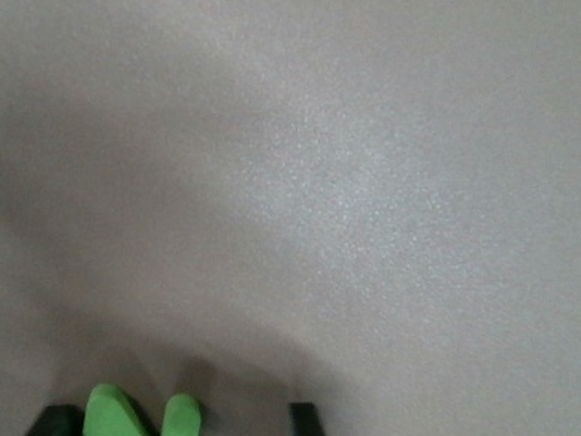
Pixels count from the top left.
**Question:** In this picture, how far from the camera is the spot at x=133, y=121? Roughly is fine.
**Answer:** That's 5 inches.

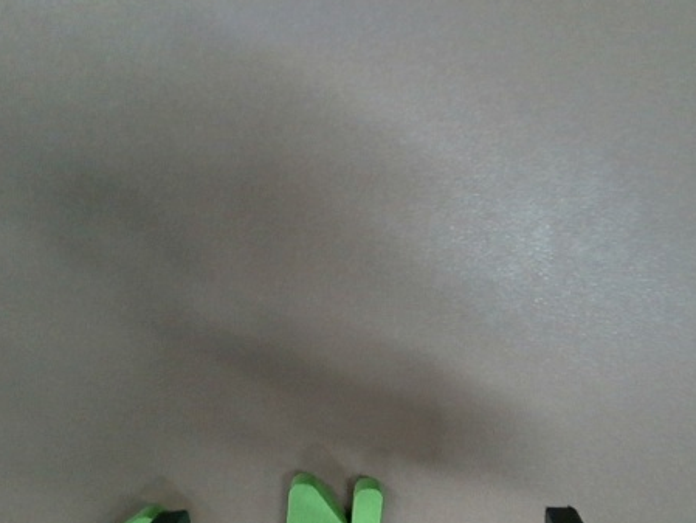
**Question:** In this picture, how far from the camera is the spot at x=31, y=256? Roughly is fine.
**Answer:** That's 7 inches.

